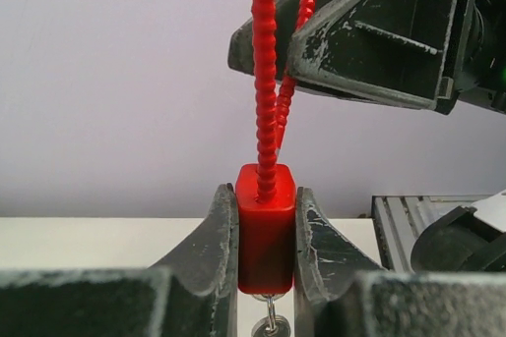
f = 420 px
**Would you say the red block is less than 1.4 cm from the gripper's fingertips? Return a boolean.**
false

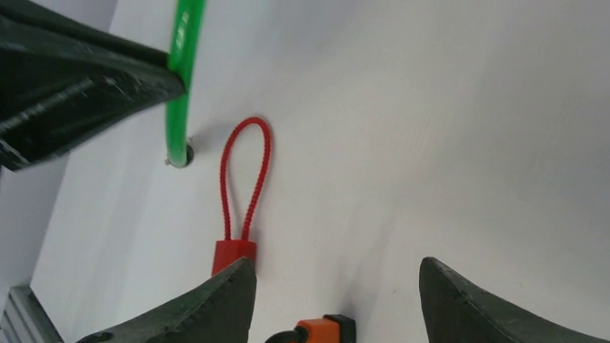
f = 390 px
**Would you say the lock is less than 20 cm from the gripper's fingertips? Return a boolean.**
true

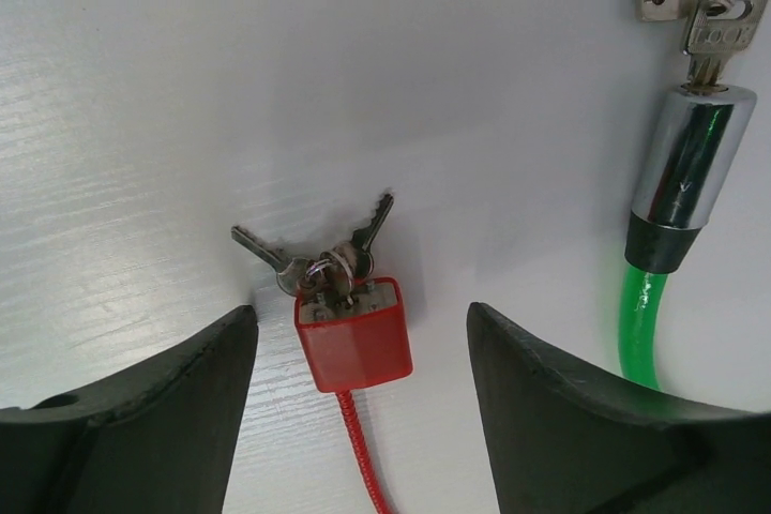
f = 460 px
**Would you say the key at 289,267 is less than 1 cm from the gripper's fingertips? Return a boolean.**
false

